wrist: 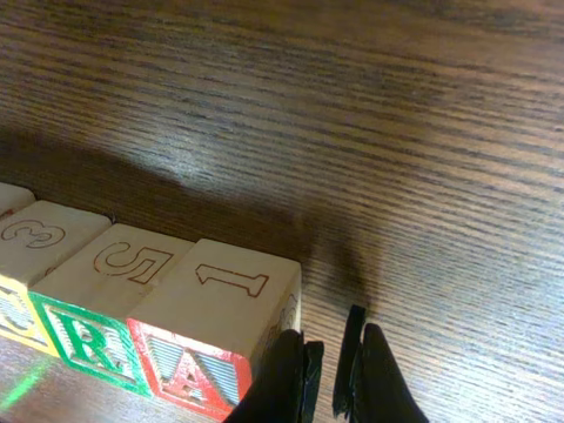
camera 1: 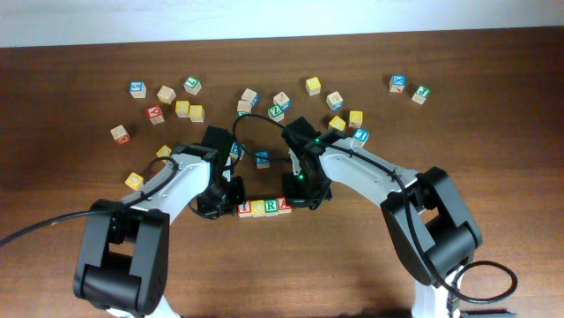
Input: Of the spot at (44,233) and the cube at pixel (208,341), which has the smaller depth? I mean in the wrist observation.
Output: The cube at pixel (208,341).
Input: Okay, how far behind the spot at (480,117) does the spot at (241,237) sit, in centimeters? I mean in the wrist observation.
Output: Approximately 3.7 centimeters.
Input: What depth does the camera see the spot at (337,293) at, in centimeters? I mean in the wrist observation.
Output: Approximately 9.9 centimeters.
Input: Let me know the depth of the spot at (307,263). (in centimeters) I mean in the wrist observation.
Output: Approximately 9.8 centimeters.
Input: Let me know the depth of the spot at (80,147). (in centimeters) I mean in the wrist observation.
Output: Approximately 10.7 centimeters.
